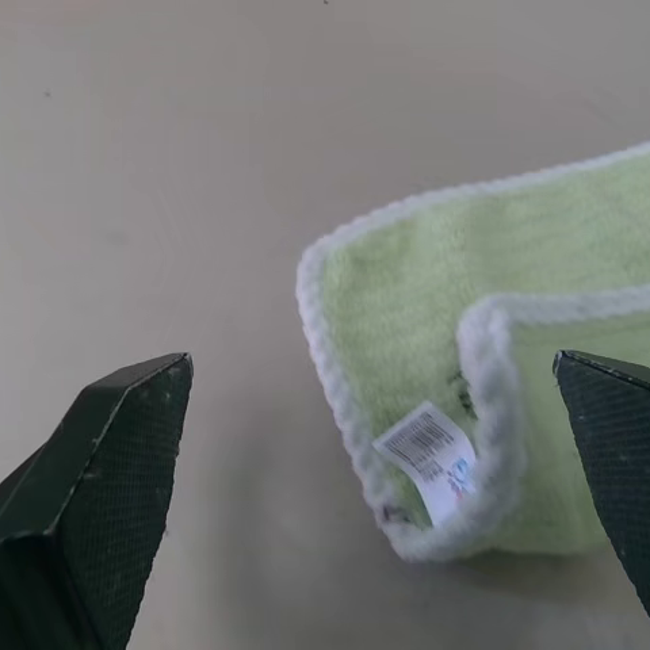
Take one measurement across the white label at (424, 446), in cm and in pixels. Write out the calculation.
Physical size ≈ 2.3 cm
Edge pixels: (403, 418), (463, 498)
Size in the image = √((463 - 403)² + (498 - 418)²) = 100 px
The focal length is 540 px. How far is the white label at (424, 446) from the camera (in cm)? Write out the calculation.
Distance from the camera = focal length · physical size / size in the image = 540 · 2.3 / 100 = 12.4 cm
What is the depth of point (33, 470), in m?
0.062
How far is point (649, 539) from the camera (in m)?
0.075
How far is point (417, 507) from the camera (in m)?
0.124
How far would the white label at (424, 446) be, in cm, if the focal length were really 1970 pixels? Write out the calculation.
Distance from the camera = focal length · physical size / size in the image = 1970 · 2.3 / 100 = 45.3 cm
